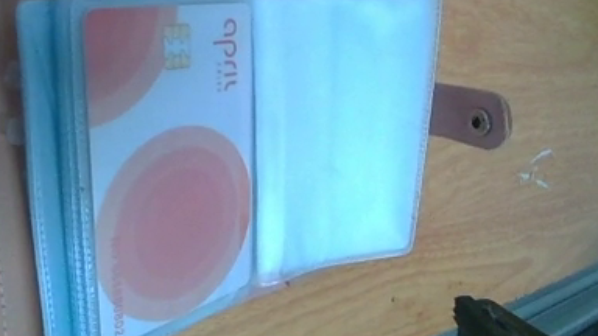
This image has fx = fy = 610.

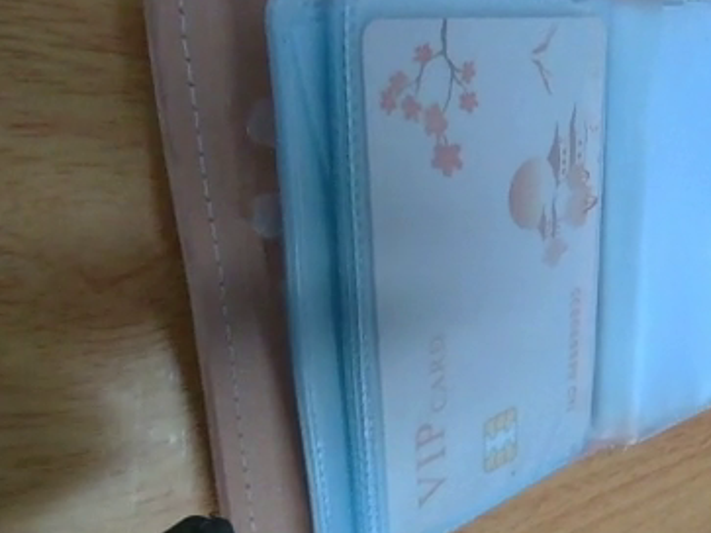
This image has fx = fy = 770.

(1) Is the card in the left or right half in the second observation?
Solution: right
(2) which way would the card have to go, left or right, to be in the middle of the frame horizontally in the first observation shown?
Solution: right
